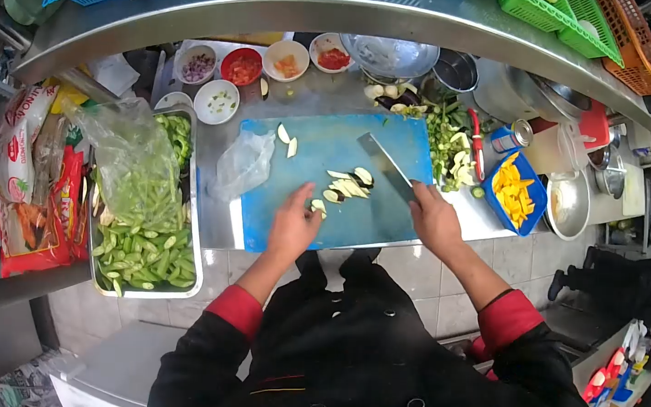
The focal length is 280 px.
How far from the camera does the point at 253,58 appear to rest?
61.5 centimetres

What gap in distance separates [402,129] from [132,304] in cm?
181.7

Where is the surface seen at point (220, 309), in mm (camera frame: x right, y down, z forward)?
(-170, 170, 409)

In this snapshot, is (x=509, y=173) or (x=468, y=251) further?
(x=509, y=173)

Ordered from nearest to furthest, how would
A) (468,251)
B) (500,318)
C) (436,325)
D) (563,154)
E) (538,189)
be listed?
(500,318), (468,251), (563,154), (538,189), (436,325)

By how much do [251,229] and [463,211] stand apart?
531mm

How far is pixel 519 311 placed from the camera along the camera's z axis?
32.8 centimetres

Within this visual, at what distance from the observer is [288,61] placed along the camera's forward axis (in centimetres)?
62.8

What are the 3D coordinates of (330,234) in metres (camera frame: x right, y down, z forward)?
(0.010, 0.069, 0.622)

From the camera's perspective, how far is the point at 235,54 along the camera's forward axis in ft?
1.97

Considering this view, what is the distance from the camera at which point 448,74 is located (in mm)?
620

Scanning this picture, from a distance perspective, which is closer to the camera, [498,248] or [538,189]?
[538,189]

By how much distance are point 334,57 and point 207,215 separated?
493 mm

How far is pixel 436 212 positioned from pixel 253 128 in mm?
427

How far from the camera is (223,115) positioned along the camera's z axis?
61.2 cm

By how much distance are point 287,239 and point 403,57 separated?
0.44m

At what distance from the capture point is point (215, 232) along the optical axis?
611mm

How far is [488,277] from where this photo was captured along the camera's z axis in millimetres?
394

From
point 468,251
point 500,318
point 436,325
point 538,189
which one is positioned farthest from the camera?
point 436,325

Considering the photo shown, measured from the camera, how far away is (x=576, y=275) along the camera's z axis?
4.928ft

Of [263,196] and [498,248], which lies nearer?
[263,196]

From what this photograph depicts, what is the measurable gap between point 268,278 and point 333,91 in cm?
46.0

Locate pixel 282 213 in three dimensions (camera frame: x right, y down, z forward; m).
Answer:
(-0.077, 0.019, 0.502)
